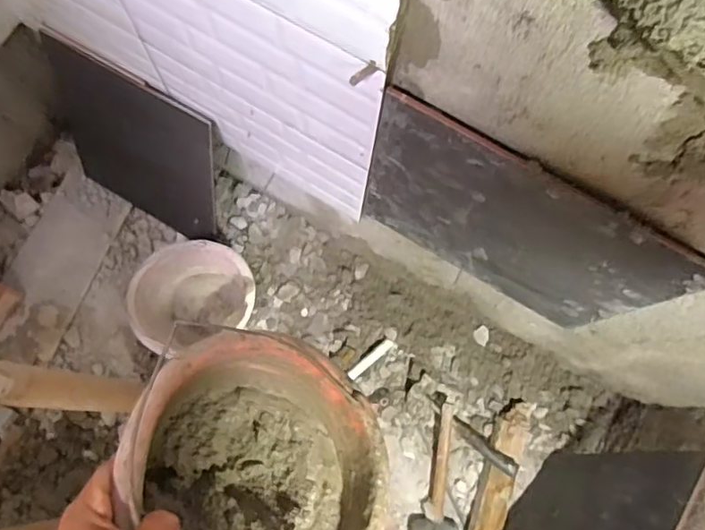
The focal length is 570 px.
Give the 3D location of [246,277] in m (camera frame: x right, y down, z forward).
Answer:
(-0.220, 0.026, 1.170)

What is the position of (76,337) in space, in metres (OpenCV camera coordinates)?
(-0.651, 0.170, 1.308)

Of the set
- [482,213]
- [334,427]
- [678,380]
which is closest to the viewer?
[334,427]

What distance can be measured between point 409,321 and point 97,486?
1.027 m

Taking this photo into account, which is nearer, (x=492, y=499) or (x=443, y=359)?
(x=492, y=499)

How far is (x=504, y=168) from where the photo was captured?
24.71 inches

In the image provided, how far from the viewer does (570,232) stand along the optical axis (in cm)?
67.4

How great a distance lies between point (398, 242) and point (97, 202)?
76.2cm

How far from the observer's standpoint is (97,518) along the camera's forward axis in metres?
0.372

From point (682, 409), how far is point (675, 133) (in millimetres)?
788

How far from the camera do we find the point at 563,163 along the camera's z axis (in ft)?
1.976

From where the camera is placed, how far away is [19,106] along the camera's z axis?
127.7cm

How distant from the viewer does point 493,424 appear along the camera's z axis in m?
1.296

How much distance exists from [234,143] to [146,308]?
0.423m

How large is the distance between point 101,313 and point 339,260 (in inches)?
23.01

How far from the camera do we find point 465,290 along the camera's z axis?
119.0 centimetres

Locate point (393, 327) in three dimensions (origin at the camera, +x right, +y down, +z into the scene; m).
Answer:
(0.095, 0.147, 1.344)

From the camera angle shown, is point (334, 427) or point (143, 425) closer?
point (143, 425)

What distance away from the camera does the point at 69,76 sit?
1175mm

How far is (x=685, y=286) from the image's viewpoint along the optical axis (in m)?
0.645

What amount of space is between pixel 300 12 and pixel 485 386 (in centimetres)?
100.4

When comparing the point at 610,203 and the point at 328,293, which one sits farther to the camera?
the point at 328,293

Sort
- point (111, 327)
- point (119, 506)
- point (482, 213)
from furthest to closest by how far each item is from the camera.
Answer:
point (111, 327) > point (482, 213) > point (119, 506)
